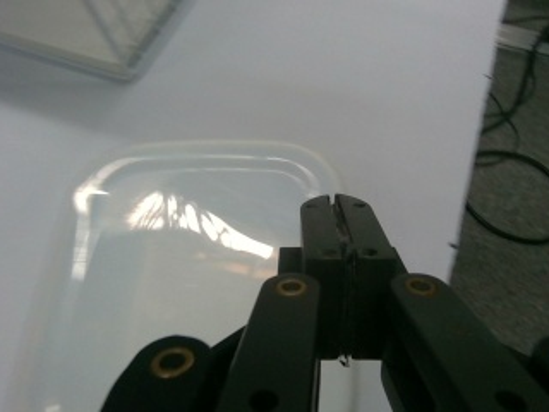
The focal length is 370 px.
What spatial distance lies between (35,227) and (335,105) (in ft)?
0.649

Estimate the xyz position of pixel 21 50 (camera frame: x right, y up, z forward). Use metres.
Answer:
(-0.185, 0.114, 0.286)

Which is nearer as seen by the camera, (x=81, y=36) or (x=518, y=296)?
(x=81, y=36)

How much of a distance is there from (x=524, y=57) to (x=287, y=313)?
4.332 ft

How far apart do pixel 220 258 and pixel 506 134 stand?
101.5 centimetres

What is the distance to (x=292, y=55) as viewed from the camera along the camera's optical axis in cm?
26.4

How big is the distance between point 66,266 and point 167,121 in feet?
0.350

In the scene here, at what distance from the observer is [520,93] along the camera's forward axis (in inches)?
39.51

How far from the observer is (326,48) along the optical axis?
0.264m

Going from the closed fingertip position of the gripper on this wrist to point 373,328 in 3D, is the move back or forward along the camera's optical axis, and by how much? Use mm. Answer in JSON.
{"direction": "back", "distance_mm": 33}

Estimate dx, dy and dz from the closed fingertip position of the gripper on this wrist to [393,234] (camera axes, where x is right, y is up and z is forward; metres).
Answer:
(0.050, -0.010, 0.094)

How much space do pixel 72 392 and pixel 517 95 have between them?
1.202m

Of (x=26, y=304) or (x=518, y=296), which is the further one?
(x=518, y=296)

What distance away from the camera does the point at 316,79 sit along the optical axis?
25.4cm

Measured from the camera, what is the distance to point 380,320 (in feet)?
0.257

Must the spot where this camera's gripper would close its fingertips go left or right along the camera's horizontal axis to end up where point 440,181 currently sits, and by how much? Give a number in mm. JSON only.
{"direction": "right", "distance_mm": 82}

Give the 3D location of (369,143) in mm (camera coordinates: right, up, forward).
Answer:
(60, 40, 232)

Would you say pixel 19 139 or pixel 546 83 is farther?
pixel 546 83

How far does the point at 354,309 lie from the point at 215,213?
6.01 inches

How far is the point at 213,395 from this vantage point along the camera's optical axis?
5.8 cm

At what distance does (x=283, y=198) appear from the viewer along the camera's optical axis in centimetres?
22.2

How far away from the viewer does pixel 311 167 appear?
22.8 cm

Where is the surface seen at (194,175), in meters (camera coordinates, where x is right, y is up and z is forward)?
(-0.048, 0.018, 0.233)

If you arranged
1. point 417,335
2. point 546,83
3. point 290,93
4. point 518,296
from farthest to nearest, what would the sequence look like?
point 546,83, point 518,296, point 290,93, point 417,335

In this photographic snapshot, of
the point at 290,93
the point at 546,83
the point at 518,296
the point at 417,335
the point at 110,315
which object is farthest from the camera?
the point at 546,83

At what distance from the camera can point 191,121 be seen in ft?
0.818

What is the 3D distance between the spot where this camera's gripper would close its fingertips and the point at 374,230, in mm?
23
